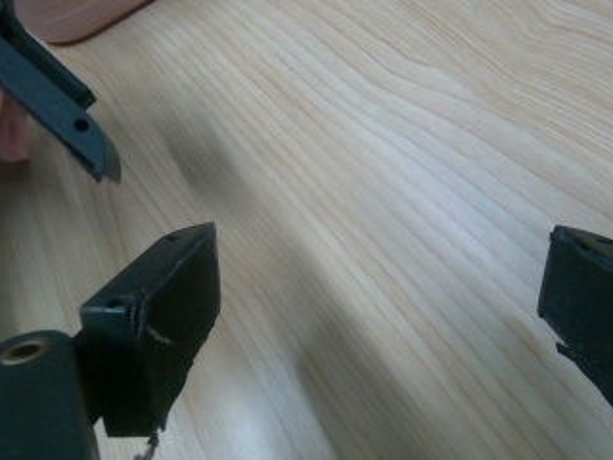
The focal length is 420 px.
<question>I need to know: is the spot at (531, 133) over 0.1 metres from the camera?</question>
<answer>Yes</answer>
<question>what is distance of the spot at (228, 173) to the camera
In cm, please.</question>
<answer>16.4 centimetres</answer>
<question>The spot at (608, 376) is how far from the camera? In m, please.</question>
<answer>0.070 metres</answer>
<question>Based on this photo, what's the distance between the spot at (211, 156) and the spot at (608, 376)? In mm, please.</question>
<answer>147 millimetres</answer>
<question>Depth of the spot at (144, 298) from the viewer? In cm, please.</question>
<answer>6.5 centimetres</answer>
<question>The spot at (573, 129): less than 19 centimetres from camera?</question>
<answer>Yes</answer>
